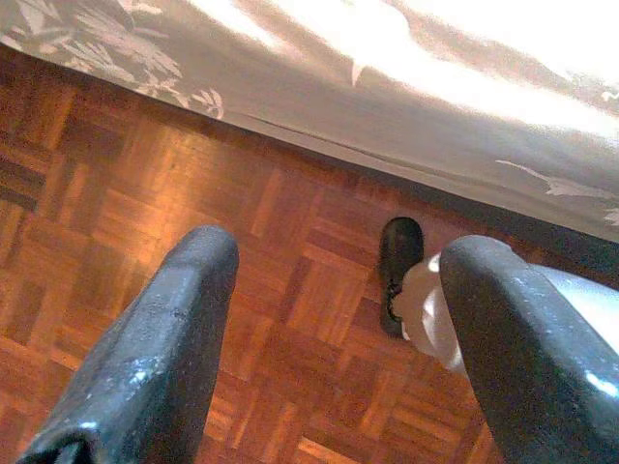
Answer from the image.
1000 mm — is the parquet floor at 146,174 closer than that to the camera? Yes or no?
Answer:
Yes.
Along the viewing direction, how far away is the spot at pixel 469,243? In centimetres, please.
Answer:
9 cm from the camera.
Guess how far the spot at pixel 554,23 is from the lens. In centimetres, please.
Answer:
The camera is 22 cm from the spot at pixel 554,23.
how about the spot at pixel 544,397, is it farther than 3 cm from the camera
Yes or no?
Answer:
Yes.
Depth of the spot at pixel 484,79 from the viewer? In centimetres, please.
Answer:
Close to 24 cm.
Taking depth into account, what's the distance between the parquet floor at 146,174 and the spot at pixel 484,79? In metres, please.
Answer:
Somewhere around 0.61 m.
